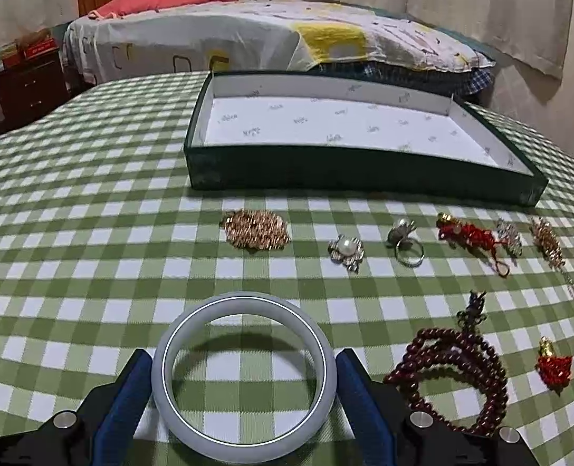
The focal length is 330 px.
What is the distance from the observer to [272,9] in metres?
0.917

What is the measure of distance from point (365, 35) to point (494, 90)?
127.5 centimetres

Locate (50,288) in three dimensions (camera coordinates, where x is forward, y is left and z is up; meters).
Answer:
(0.150, 0.136, -0.029)

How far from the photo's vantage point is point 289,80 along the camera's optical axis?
1.214ft

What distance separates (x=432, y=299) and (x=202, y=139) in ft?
0.726

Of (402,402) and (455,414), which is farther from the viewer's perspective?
(455,414)

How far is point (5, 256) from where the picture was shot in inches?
6.47

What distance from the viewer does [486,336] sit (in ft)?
0.501

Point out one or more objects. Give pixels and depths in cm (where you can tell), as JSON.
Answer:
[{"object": "pearl brooch", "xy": [346, 251], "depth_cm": 18.5}, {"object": "pale grey-white bangle", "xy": [245, 453]}, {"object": "gold brooch", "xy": [257, 230], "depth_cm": 19.5}, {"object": "red knot charm", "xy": [475, 239], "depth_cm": 19.8}, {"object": "ring", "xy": [406, 244]}]

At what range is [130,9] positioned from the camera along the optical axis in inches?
57.74

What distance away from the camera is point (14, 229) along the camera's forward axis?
0.608ft

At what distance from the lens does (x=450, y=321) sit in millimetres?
159

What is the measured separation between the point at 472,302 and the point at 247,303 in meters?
0.133

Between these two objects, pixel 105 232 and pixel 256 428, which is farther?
pixel 105 232

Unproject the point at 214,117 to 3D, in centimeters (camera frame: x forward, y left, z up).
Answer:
(32.3, 7.2, 12.4)

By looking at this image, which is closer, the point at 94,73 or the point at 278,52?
the point at 278,52

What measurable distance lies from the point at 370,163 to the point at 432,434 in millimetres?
186

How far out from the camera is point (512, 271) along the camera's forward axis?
194 mm
